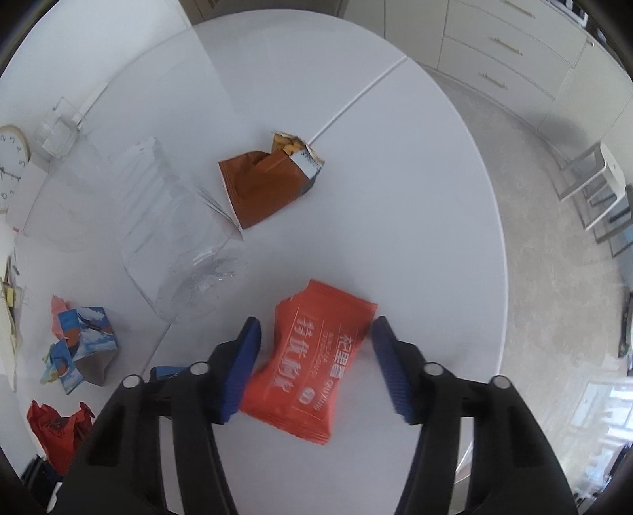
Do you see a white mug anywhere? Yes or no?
No.
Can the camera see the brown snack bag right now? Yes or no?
Yes.
